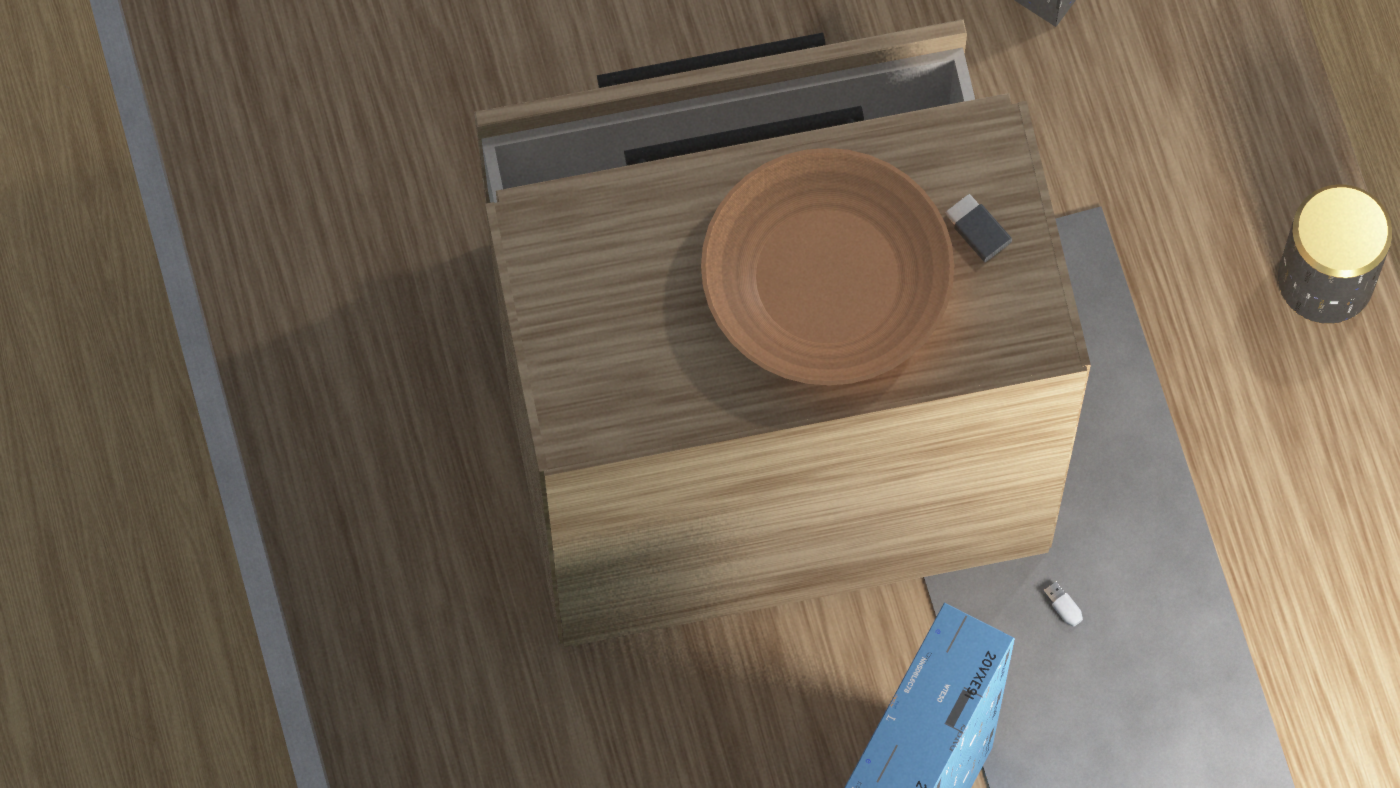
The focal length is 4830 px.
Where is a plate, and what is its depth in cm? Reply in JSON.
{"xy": [827, 266], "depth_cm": 324.8}
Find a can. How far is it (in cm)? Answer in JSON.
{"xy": [1334, 253], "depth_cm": 358.0}
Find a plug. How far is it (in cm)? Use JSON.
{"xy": [1063, 604], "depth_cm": 359.4}
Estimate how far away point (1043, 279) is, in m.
3.249
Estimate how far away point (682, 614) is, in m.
3.576
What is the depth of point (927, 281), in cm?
323.2
